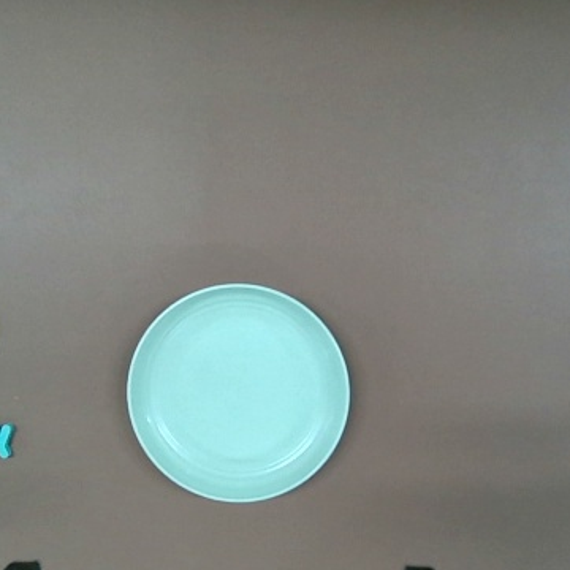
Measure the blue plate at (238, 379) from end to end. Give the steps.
Physical size ≈ 19.8 cm
Opposite edges: (129, 393), (349, 393)
Size in pixels = 349 - 129 = 220 px
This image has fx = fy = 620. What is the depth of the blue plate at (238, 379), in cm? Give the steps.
Depth = focal length · physical size / size in pixels = 620 · 19.8 / 220 = 55.8 cm
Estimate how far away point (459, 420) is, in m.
0.575
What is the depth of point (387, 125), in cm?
54.1
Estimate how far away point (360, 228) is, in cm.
55.3
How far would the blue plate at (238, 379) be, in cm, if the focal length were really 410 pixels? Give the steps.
Depth = focal length · physical size / size in pixels = 410 · 19.8 / 220 = 36.9 cm
